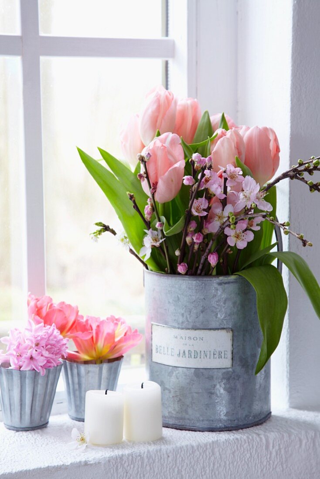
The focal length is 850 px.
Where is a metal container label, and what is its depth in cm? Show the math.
Location: (192, 346)
Edge pixels: (151, 343), (231, 350)
Span in the image = √((231 - 151)² + (350 - 343)²) = 80 px
Physical span ≈ 10.3 cm
Distance from the camera = focal length × physical span / span in the image = 850 × 10.3 / 80 = 109.4 cm
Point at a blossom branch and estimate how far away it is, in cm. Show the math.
Location: (155, 210)
Edge pixels: (142, 154), (170, 272)
Span in the image = √((170 - 142)² + (272 - 154)²) = 121 px
Physical span ≈ 14.5 cm
Distance from the camera = focal length × physical span / span in the image = 850 × 14.5 / 121 = 101.9 cm
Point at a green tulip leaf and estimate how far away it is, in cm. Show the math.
Location: (268, 307)
Edge pixels: (260, 370), (270, 253)
Span in the image = √((270 - 260)² + (370 - 253)²) = 117 px
Physical span ≈ 14.6 cm
Distance from the camera = focal length × physical span / span in the image = 850 × 14.6 / 117 = 106.1 cm
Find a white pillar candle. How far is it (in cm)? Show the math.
Location: (143, 412)
Edge pixels: (142, 441), (143, 382)
Span in the image = √((143 - 142)² + (441 - 382)²) = 59 px
Physical span ≈ 7.6 cm
Distance from the camera = focal length × physical span / span in the image = 850 × 7.6 / 59 = 109.5 cm
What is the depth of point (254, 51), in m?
1.25
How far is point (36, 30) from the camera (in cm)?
121.8
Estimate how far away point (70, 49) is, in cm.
124.8
